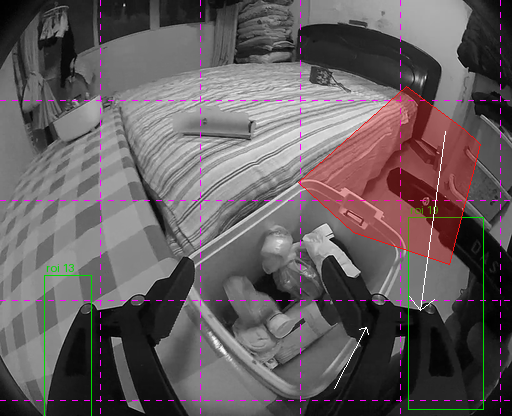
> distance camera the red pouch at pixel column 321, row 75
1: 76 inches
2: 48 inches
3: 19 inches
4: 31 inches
4
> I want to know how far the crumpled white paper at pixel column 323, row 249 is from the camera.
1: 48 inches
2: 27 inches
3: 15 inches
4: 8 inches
4
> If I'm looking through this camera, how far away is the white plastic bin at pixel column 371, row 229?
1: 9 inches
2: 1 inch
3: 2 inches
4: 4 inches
1
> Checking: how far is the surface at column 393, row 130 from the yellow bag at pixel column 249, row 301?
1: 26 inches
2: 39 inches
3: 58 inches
2
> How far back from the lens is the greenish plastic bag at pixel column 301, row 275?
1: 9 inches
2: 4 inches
1
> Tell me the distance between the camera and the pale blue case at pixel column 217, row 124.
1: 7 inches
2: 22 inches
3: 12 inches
3
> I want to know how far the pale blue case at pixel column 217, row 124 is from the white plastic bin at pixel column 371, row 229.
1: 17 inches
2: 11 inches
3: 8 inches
2
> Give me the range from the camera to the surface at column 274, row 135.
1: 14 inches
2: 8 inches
1
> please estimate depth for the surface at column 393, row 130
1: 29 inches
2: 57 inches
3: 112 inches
1
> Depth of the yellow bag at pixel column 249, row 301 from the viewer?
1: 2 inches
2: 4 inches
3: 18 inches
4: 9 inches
4
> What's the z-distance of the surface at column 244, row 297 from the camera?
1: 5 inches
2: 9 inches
2
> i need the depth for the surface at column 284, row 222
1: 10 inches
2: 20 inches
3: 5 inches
1
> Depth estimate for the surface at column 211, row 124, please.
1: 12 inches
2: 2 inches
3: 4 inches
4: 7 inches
1
